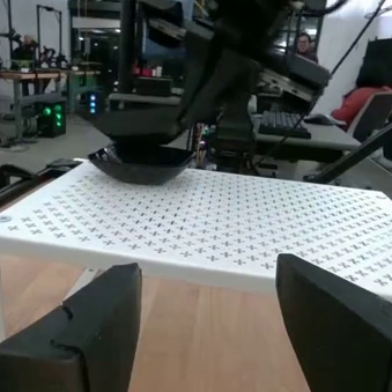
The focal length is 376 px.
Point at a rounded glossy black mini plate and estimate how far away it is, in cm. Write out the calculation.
Position in the image: (139, 164)
Endpoints: (90, 161), (187, 167)
Span in pixels = √((187 − 90)² + (167 − 161)²) = 97 px
True span ≈ 8.7 cm
Depth = focal length × true span / span in pixels = 376 × 8.7 / 97 = 33.7 cm
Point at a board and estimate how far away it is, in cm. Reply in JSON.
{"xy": [259, 227], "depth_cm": 27.8}
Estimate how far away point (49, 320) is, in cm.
6.9
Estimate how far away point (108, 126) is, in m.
0.35
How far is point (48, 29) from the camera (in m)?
3.89
